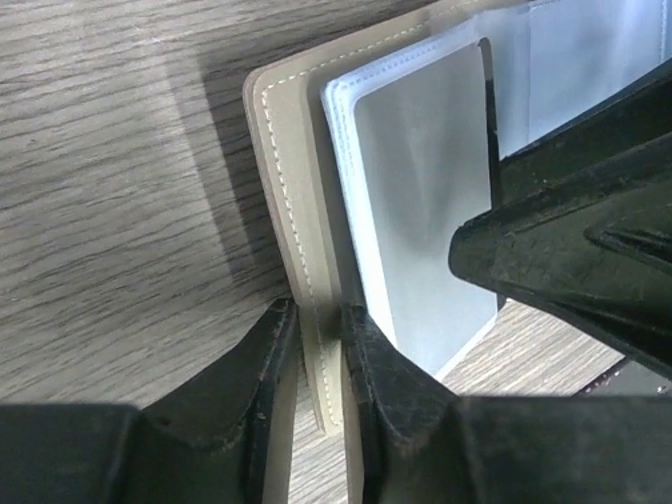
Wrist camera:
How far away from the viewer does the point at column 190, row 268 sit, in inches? Its depth is about 5.5in.
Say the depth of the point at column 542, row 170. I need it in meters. The point at column 542, row 170 sits about 0.160m away.
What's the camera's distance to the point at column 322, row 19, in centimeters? 13.7cm, roughly.
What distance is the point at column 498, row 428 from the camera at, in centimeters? Around 3.4cm.
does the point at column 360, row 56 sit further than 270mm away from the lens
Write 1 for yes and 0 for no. 0
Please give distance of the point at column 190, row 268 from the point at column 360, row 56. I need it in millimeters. They're about 65mm apart.
